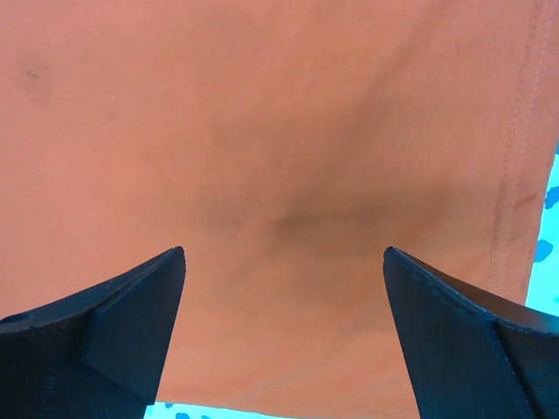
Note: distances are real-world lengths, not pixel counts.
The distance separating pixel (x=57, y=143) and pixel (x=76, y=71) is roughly 4.6 cm.
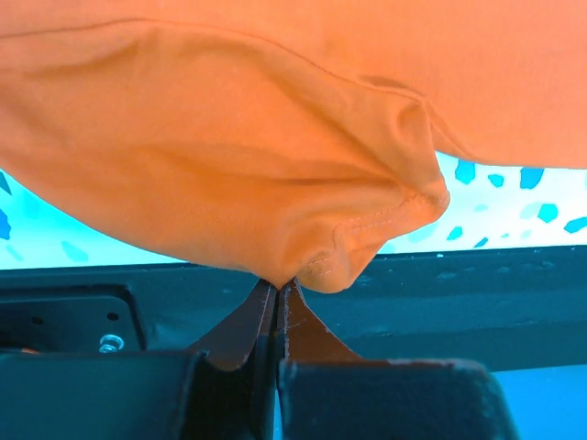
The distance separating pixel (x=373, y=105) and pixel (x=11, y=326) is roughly 22.9 cm.
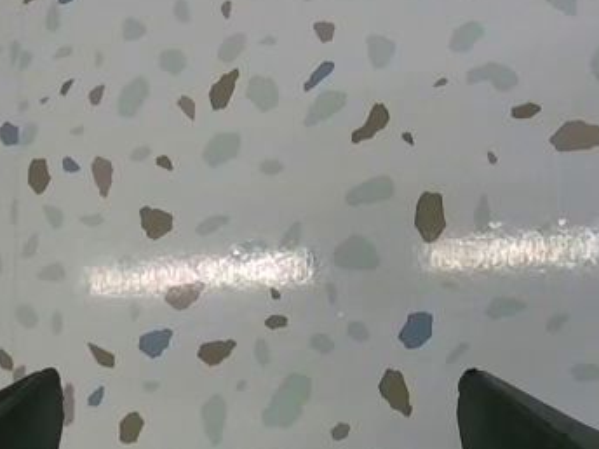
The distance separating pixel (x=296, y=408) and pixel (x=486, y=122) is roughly 13.8 cm.
